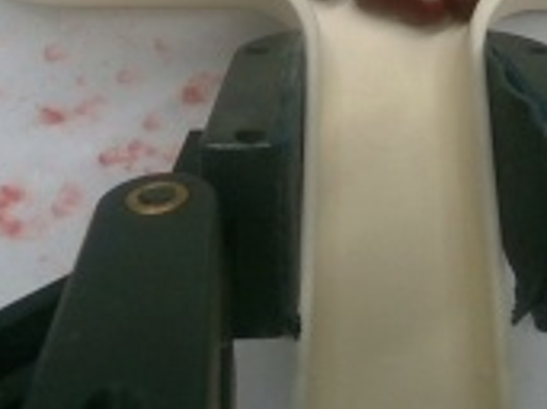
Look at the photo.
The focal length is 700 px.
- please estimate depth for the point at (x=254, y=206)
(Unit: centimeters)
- 7.6 centimeters
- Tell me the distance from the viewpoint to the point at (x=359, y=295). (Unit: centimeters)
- 9.9 centimeters
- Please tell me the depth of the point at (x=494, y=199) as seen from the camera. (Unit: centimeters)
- 9.0 centimeters
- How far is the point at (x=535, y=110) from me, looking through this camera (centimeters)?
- 7.7 centimeters
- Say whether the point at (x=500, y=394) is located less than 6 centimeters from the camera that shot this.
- no
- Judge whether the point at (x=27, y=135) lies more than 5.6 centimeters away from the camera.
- yes
